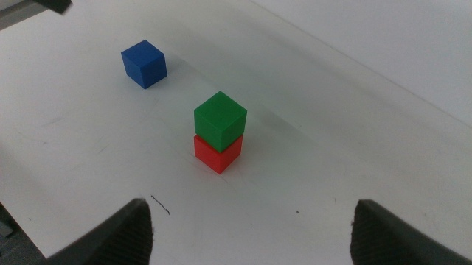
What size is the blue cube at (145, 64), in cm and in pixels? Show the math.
Real span: about 6.8 cm
Opposite edges: (135, 45), (155, 82)
Apparent span = sqrt((155 - 135)^2 + (82 - 45)^2) = 42 px
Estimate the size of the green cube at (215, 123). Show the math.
Real span: about 6.9 cm
Opposite edges: (203, 139), (235, 101)
Apparent span = sqrt((235 - 203)^2 + (139 - 101)^2) = 50 px
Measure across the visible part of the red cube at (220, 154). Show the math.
Real span: about 6.6 cm
Opposite edges: (194, 154), (239, 155)
Apparent span = sqrt((239 - 194)^2 + (155 - 154)^2) = 45 px
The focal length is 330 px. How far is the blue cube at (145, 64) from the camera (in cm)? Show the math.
Depth = focal length * real span / apparent span = 330 * 6.8 / 42 = 53.4 cm
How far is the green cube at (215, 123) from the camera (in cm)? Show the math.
Depth = focal length * real span / apparent span = 330 * 6.9 / 50 = 45.5 cm
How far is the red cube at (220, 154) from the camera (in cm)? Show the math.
Depth = focal length * real span / apparent span = 330 * 6.6 / 45 = 48.4 cm
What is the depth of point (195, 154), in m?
0.51
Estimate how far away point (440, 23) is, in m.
0.53
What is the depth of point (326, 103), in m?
0.58
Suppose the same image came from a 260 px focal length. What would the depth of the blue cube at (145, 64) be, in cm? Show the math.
Depth = focal length * real span / apparent span = 260 * 6.8 / 42 = 42.1 cm
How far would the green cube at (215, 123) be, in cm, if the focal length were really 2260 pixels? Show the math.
Depth = focal length * real span / apparent span = 2260 * 6.9 / 50 = 311.9 cm
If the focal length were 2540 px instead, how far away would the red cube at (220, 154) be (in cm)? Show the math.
Depth = focal length * real span / apparent span = 2540 * 6.6 / 45 = 372.5 cm
